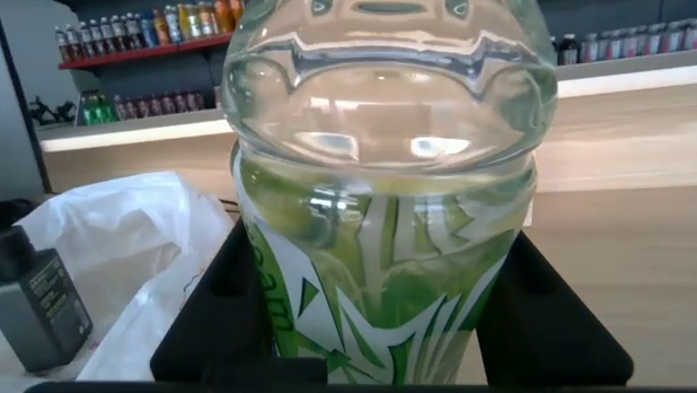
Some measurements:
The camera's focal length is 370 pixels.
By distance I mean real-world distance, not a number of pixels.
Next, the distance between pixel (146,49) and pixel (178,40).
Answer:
0.17 m.
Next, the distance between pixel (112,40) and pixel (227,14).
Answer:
0.60 m.
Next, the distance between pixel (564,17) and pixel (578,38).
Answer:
0.12 m.
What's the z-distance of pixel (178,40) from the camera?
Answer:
1.89 m.
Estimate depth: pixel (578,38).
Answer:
1.77 m.
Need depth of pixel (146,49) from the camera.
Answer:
1.87 m.
